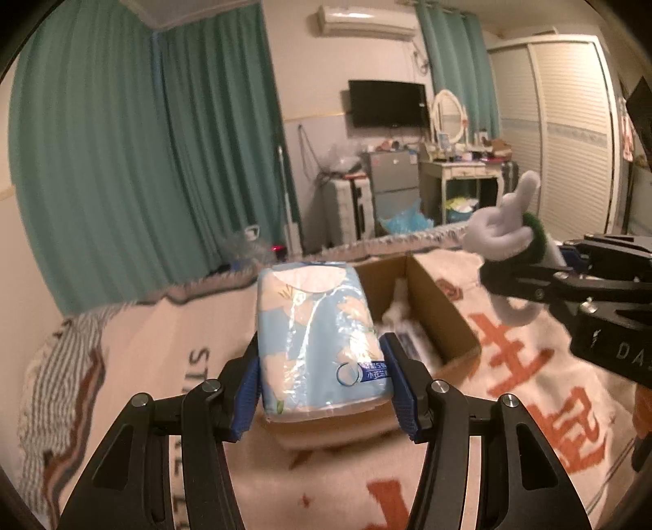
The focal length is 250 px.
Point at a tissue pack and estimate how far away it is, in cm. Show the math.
Pixel: (316, 334)
Edges: (258, 348), (374, 330)
Size in pixels = √((374 - 258)² + (348 - 330)²) = 117 px
Actual size ≈ 4.9 cm
Distance from the camera = focal length × actual size / size in pixels = 250 × 4.9 / 117 = 10.5 cm
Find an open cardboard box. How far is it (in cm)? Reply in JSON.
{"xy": [442, 314], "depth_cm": 26.9}
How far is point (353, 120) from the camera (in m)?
1.74
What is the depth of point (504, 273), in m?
0.09
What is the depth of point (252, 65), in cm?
145.0
